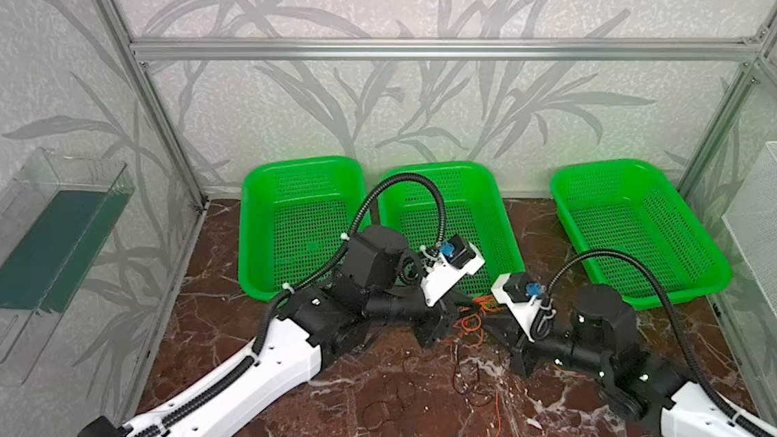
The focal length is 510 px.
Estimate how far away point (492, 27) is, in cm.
96.4
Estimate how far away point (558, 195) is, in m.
1.112
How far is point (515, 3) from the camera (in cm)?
92.8
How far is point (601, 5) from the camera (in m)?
0.932
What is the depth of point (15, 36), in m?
0.721
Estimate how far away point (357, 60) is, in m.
1.009
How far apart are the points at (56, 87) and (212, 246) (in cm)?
44.4
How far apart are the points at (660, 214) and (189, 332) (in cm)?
104.3
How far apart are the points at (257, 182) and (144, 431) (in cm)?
82.6
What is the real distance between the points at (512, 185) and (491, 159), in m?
0.098
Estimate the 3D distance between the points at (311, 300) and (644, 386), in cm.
38.7
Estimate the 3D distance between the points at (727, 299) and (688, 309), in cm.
13.9
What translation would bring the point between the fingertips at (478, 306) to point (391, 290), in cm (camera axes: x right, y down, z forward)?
-11.8, -3.4, -10.4
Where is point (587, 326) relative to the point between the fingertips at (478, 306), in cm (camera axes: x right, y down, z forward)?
11.4, 0.8, -12.3
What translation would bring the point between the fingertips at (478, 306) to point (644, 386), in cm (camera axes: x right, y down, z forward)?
17.0, 7.1, -15.0
